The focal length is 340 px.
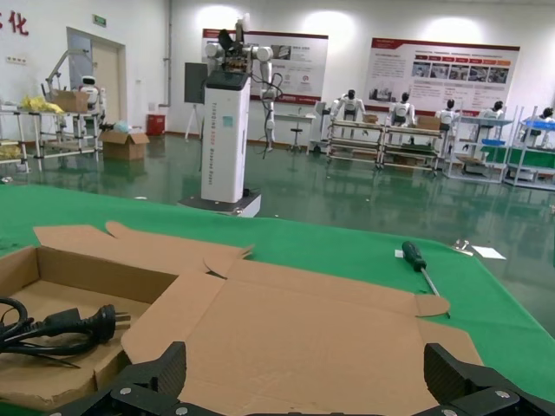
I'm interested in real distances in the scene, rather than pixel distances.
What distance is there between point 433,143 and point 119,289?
21.686ft

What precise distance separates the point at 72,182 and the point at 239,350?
13.630ft

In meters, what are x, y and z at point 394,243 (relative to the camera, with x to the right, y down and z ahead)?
(0.250, 0.072, 0.741)

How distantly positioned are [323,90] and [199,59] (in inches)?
101.13

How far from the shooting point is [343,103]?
6316 mm

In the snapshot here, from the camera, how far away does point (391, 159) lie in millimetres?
6368

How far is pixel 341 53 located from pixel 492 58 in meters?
2.682

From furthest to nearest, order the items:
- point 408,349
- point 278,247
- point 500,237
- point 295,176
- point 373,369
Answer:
point 295,176 → point 500,237 → point 278,247 → point 408,349 → point 373,369

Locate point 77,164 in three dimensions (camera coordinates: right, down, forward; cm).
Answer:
(-270.8, -61.6, 452.3)

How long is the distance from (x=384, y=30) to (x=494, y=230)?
4.409 metres

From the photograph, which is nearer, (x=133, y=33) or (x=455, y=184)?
(x=455, y=184)

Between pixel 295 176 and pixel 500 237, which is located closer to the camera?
pixel 500 237

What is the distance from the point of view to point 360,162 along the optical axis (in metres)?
6.433

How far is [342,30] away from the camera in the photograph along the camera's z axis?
6.281 metres

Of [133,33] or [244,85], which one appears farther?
[133,33]

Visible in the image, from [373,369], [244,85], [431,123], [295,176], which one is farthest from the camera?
[431,123]

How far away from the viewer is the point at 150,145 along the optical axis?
20.660 ft

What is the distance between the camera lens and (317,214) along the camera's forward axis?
136.37 inches

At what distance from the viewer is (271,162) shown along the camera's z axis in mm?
5655

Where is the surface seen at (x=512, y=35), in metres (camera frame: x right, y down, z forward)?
(4.101, -3.061, 5.898)

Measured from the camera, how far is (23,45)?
4554 mm

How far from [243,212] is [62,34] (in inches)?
186.44

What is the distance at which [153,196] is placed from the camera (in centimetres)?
359.6
